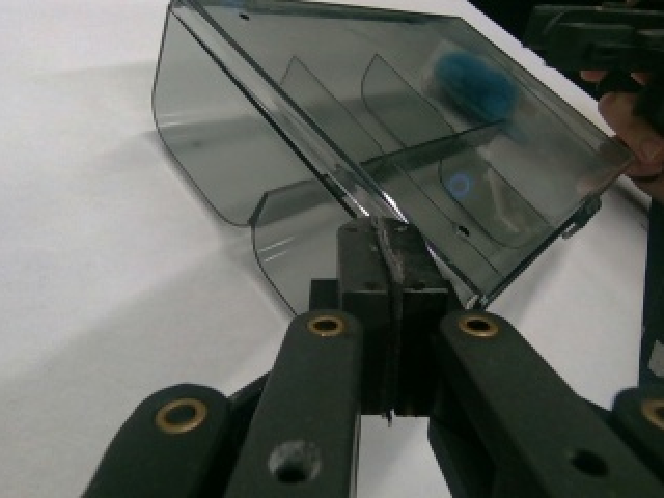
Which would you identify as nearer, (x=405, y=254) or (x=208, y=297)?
(x=405, y=254)

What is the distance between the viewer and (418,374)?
8.2cm

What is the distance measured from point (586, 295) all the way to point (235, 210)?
181 mm

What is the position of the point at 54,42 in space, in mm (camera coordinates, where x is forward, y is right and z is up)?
(165, -103, 76)

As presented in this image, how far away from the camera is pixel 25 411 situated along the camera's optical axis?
0.305 feet

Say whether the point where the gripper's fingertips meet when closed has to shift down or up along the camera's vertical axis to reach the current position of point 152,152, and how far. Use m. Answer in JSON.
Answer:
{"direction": "up", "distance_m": 0.035}

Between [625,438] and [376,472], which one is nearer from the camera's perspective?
[625,438]

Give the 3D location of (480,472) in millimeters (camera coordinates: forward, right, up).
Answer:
(64, 21, -32)

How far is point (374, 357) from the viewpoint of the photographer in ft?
0.26

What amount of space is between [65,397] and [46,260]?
37 millimetres

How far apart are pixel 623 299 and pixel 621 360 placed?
4.9 cm

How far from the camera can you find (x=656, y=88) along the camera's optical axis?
10.65 inches

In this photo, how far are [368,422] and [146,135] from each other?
0.394 feet

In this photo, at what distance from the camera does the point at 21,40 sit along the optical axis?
15.7 centimetres

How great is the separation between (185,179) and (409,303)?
0.10m

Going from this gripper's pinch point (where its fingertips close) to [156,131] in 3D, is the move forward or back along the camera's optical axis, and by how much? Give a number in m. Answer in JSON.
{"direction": "forward", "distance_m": 0.049}

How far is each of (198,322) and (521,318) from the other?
0.13m

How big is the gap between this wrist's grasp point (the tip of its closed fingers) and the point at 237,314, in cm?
4.4

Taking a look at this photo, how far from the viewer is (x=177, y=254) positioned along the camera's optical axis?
0.437 ft

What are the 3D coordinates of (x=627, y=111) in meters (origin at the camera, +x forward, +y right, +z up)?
(0.292, 0.192, 0.090)

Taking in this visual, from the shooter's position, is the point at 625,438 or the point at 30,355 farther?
the point at 30,355

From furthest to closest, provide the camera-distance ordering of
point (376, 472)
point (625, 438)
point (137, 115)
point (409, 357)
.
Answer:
point (137, 115)
point (376, 472)
point (409, 357)
point (625, 438)

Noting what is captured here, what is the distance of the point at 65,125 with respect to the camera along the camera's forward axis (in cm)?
14.4

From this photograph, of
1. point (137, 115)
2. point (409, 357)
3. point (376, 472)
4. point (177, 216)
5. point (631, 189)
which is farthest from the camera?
point (631, 189)

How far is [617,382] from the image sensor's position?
192 millimetres

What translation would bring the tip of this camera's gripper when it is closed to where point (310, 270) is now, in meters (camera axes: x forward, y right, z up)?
(0.022, -0.015, -0.004)

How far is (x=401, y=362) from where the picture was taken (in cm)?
8.1
